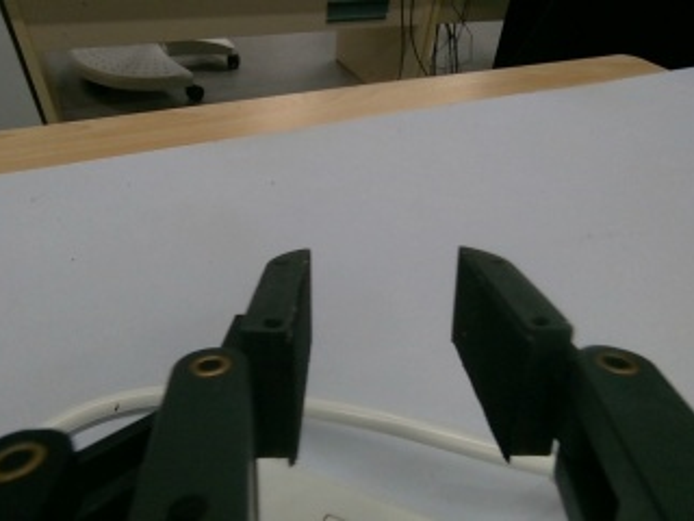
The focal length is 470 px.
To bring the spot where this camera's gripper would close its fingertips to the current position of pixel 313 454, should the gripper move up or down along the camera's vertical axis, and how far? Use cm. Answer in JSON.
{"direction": "down", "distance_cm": 6.2}

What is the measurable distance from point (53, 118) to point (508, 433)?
1.431 metres

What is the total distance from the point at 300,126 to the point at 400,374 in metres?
0.247

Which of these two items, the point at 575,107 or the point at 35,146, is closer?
the point at 35,146

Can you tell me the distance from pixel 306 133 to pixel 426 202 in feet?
0.349

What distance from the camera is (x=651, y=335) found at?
229 mm

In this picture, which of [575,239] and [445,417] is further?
[575,239]

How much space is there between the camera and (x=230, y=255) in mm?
237

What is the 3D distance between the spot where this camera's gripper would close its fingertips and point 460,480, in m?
0.094

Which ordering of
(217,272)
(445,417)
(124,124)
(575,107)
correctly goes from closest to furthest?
(445,417) < (217,272) < (124,124) < (575,107)

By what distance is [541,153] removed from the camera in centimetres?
35.2

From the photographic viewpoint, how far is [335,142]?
13.04 inches

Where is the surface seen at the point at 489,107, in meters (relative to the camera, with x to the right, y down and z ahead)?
(0.121, -0.131, 0.404)

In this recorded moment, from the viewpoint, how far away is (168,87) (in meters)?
1.568

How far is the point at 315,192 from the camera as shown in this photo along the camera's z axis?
0.285 m

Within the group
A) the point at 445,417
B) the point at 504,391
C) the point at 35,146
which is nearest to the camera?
the point at 504,391

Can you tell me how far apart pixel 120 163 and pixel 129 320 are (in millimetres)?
128

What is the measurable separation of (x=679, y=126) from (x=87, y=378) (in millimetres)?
484

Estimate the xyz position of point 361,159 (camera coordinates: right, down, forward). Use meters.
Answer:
(0.009, -0.068, 0.318)

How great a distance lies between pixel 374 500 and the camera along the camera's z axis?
0.444ft

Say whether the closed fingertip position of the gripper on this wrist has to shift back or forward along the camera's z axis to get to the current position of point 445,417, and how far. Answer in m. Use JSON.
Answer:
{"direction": "forward", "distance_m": 0.070}

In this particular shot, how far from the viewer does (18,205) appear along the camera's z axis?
0.810ft

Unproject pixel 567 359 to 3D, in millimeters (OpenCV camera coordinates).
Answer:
(34, 15, 74)

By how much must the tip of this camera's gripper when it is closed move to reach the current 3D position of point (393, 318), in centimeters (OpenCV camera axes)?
(1.4, 1.9, 10.5)

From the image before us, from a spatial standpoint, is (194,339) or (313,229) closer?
(194,339)

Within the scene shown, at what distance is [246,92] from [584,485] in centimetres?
181.3

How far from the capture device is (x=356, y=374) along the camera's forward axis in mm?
194
